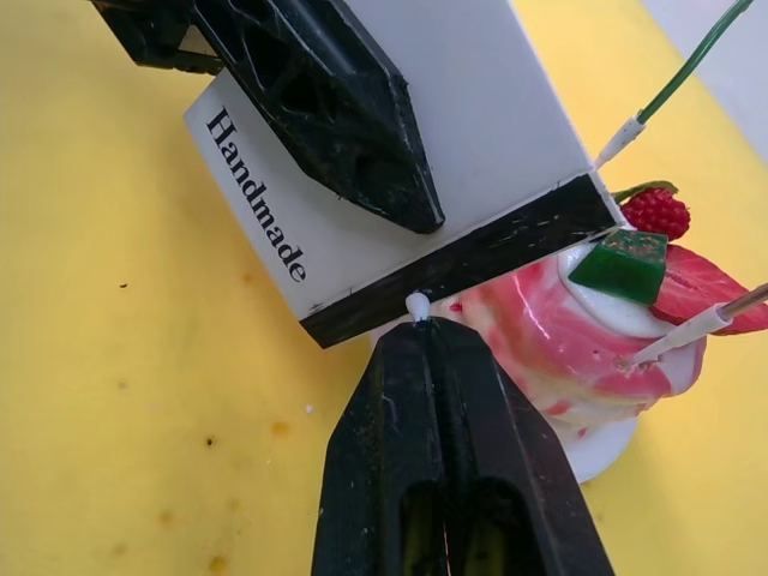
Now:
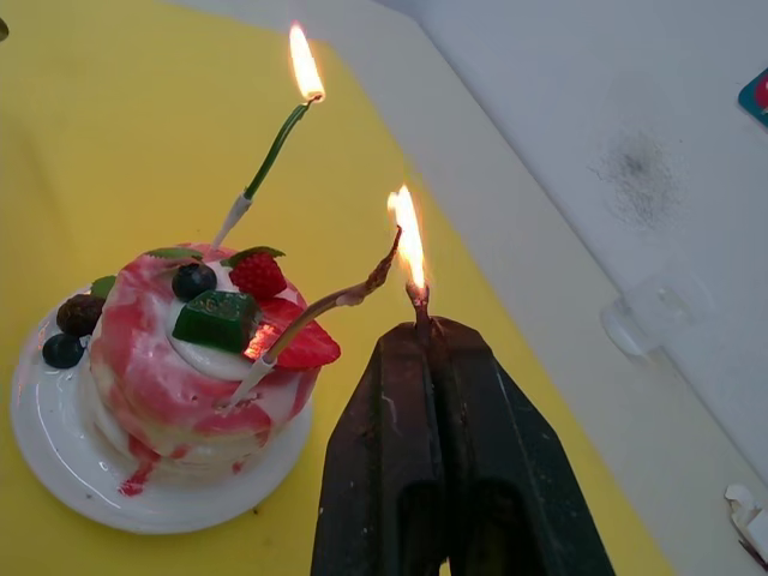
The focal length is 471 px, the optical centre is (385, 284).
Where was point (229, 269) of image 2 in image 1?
[621, 207]
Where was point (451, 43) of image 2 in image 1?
out of view
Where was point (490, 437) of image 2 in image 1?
on the gripper
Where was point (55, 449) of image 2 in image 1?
hidden
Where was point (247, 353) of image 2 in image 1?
[658, 306]
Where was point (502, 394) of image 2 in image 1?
on the gripper
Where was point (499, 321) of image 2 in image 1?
out of view
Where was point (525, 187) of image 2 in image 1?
out of view
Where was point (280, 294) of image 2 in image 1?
[677, 240]
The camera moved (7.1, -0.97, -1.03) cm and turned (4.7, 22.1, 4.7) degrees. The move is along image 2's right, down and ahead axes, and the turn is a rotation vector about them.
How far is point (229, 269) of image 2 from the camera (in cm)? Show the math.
Match in image 1: (621, 207)
Lens distortion: small
Corrected for the turn = (621, 207) rotated by (-4.7, -22.1, -4.7) degrees = (416, 242)
Disparity in x = 416 - 229 = 187 px
Pixels from centre = 416 - 385 = 31 px
Depth = (focal length * move right - pixels from centre * move ahead) / disparity = (471 * 7.1 - 31 * (-1.03)) / 187 = (3344.1 - (-31.93)) / 187 = 3376.03 / 187 = 18.1 cm
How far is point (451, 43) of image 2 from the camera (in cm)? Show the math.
Match in image 1: out of view, so can't triangulate
Depth by eye ≈ 77.8 cm
